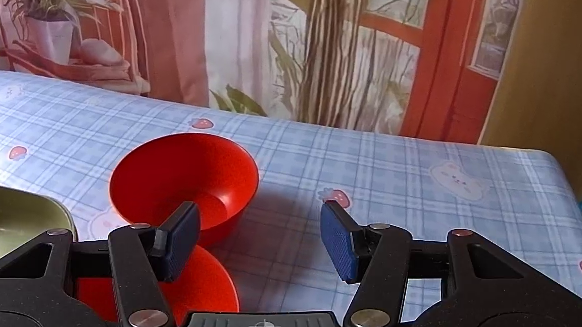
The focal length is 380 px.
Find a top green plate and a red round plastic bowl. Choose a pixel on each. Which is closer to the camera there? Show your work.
Top green plate: at (20, 221), depth ≈ 27.9 cm
Red round plastic bowl: at (206, 169), depth ≈ 34.5 cm
Comparison: 27.9 < 34.5
Closer to the camera: top green plate
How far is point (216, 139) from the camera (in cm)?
34.1
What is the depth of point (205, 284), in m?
0.23
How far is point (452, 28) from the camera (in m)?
0.39
